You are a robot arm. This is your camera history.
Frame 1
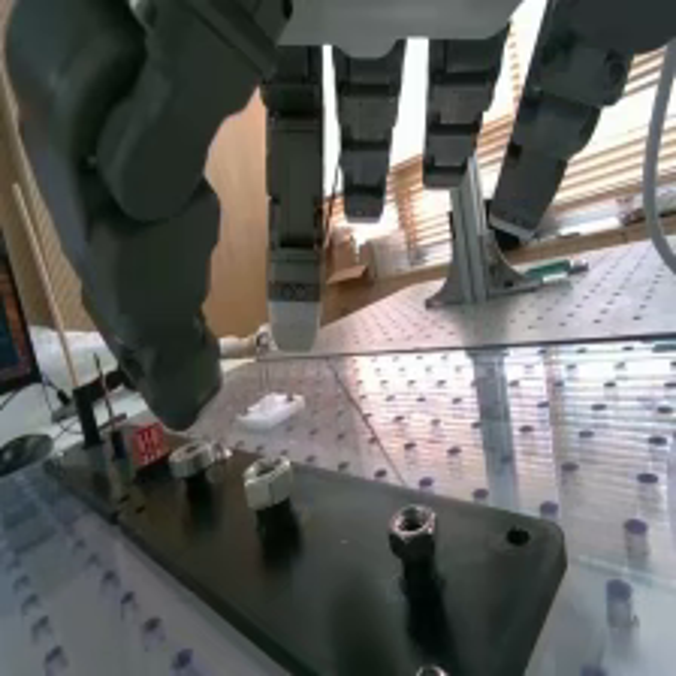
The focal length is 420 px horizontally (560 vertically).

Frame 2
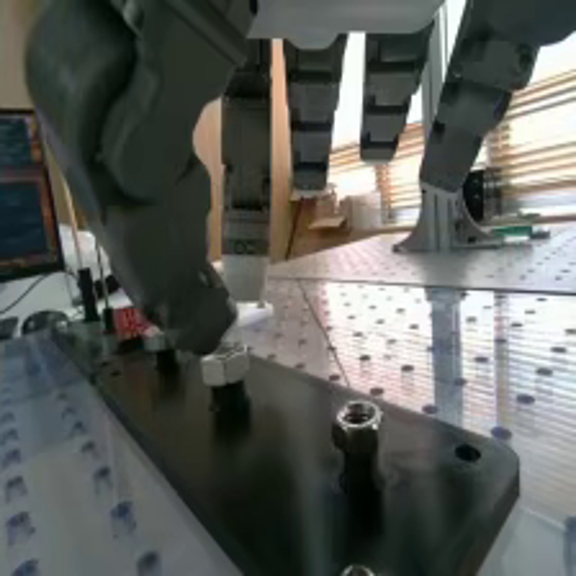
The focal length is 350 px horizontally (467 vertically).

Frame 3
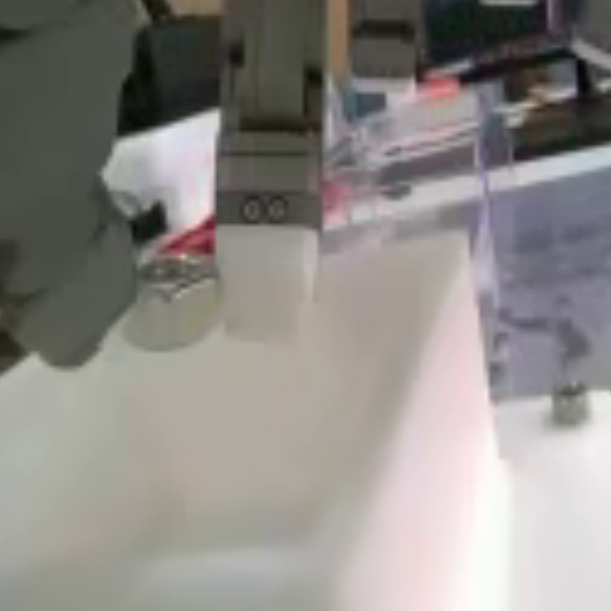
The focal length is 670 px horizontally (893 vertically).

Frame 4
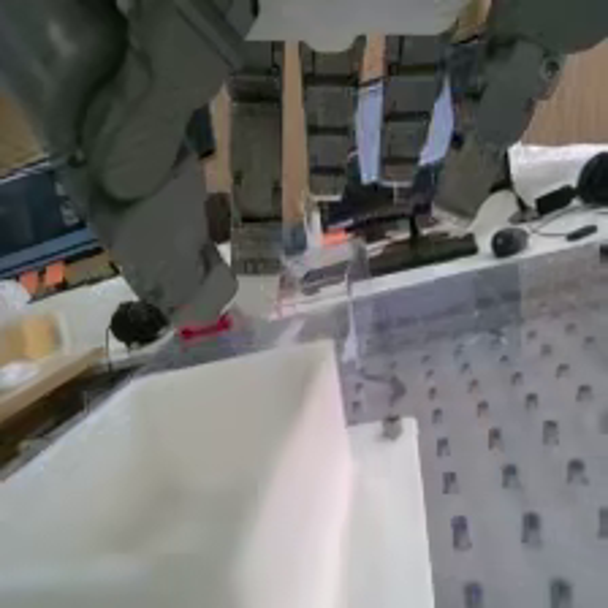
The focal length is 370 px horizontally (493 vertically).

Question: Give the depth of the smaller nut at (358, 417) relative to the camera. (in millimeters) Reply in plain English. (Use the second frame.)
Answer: Measured from the camera, the smaller nut at (358, 417) is 96 millimetres away.

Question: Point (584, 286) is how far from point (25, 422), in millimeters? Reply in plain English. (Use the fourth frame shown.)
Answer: The straight-line distance between point (25, 422) and point (584, 286) is 1066 millimetres.

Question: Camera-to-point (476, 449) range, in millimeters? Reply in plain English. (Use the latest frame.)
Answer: The distance between the lens and point (476, 449) is 177 millimetres.

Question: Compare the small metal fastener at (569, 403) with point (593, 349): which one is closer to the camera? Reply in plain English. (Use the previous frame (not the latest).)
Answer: Between the small metal fastener at (569, 403) and point (593, 349), the one more in the foreground is the small metal fastener at (569, 403).

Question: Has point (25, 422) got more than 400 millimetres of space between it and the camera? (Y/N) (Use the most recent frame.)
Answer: Y

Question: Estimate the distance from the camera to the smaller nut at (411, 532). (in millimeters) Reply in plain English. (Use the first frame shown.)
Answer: Seen from the camera, the smaller nut at (411, 532) lies at a depth of 109 millimetres.

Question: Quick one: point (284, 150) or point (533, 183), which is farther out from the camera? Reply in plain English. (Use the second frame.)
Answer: Comparing how far point (533, 183) and point (284, 150) are from the camera, the farther is point (284, 150).

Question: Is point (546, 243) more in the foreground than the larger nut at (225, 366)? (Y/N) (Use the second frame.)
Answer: N

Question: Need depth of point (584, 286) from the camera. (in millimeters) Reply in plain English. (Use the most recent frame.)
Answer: The estimated depth of point (584, 286) from the camera is 315 millimetres.

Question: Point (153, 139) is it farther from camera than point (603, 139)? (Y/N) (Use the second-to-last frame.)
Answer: Y

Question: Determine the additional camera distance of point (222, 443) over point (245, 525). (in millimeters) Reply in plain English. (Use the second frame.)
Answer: The extra depth of point (222, 443) over point (245, 525) is 34 millimetres.

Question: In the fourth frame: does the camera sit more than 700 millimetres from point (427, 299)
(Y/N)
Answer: N

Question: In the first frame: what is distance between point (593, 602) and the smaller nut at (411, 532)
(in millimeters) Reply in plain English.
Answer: From point (593, 602) to the smaller nut at (411, 532) it is 47 millimetres.

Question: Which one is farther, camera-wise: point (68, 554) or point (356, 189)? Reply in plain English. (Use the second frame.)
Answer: Seen from the camera, of point (68, 554) and point (356, 189) the further one is point (356, 189).

